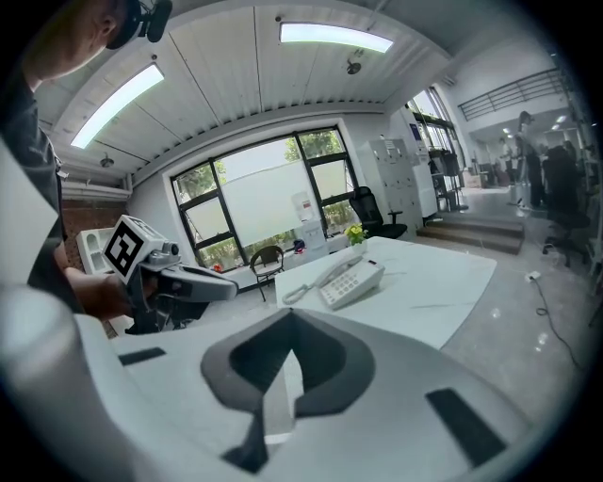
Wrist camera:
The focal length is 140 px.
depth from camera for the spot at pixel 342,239 The camera is separated from the spot at pixel 342,239 by 8.1 ft.
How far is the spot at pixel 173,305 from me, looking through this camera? Along the camera's viewing axis, the spot at pixel 173,305 is 0.5 ft out.
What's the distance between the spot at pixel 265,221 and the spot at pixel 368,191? The spot at pixel 368,191 lies at a distance from the spot at pixel 265,221 of about 6.1 ft.
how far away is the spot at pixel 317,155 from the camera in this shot The distance from the camera to the spot at pixel 317,155 is 8.5 ft.
